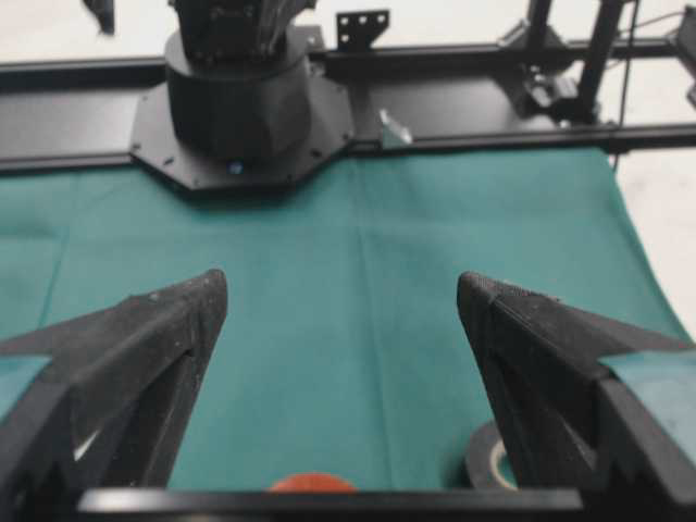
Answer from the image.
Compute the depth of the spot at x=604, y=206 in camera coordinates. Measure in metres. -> 0.603 metres
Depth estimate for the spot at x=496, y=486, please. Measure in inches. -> 15.6 inches
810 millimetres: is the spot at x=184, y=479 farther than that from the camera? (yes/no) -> no
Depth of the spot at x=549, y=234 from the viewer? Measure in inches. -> 22.7 inches
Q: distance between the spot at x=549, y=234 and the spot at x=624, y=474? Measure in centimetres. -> 51.2 centimetres
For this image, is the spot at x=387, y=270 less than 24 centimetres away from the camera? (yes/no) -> no
